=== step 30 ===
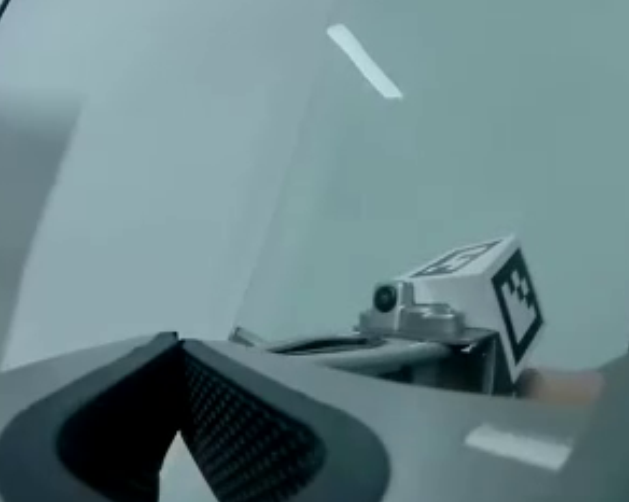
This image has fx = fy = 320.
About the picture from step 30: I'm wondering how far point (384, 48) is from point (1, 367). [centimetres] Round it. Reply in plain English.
The distance of point (1, 367) from point (384, 48) is about 154 centimetres.

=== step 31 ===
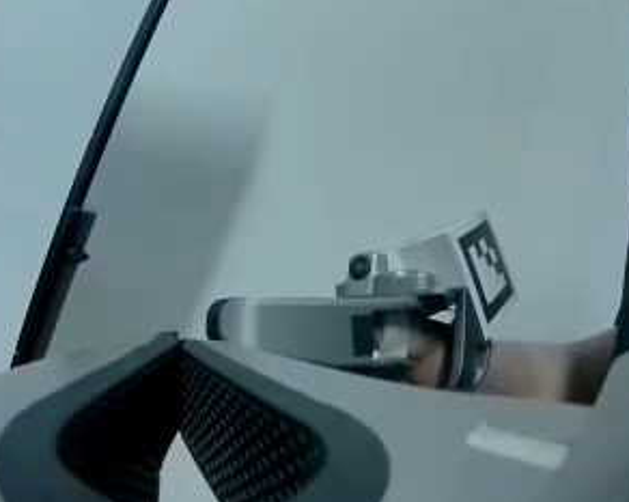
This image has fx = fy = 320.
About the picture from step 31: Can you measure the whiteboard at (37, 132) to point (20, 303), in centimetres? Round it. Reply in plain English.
The segment joining the whiteboard at (37, 132) and point (20, 303) has a length of 26 centimetres.

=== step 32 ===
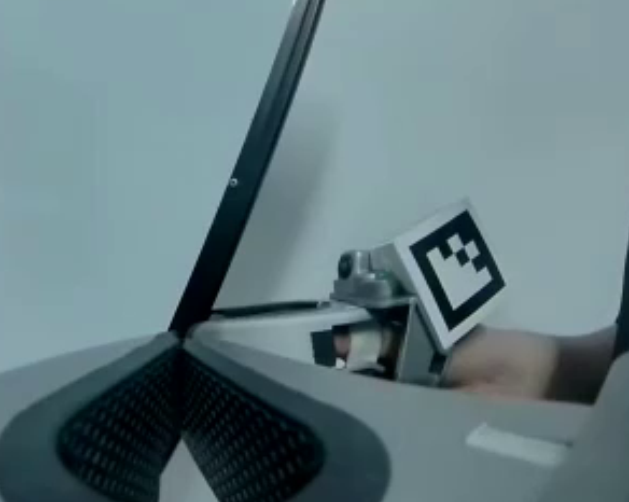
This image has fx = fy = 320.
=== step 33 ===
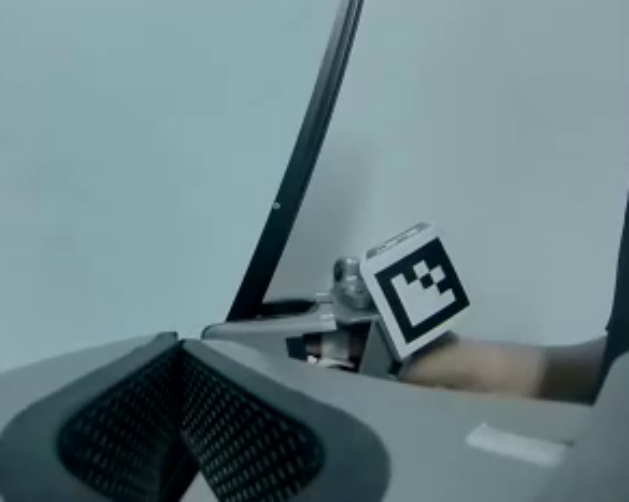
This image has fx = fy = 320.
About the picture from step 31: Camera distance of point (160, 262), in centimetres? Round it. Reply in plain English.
In camera coordinates, point (160, 262) has a depth of 70 centimetres.

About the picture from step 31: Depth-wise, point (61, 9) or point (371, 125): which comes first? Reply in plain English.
In the comparison between point (61, 9) and point (371, 125), the closer to the camera is point (61, 9).

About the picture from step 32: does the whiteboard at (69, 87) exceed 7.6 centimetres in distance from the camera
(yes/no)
Yes

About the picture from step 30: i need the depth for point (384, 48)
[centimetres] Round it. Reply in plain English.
From where the picture was taken, point (384, 48) is about 68 centimetres away.

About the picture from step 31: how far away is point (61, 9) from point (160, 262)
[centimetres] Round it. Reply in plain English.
Between point (160, 262) and point (61, 9), the distance is 58 centimetres.

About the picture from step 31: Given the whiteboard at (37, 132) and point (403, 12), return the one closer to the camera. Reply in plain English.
Of the whiteboard at (37, 132) and point (403, 12), the one in front from the camera's view is the whiteboard at (37, 132).

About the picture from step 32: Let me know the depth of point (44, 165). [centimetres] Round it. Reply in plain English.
The z-distance from the camera to point (44, 165) is 19 centimetres.

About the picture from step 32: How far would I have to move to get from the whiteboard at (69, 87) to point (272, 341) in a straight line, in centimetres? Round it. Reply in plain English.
The whiteboard at (69, 87) and point (272, 341) sit about 25 centimetres from each other.

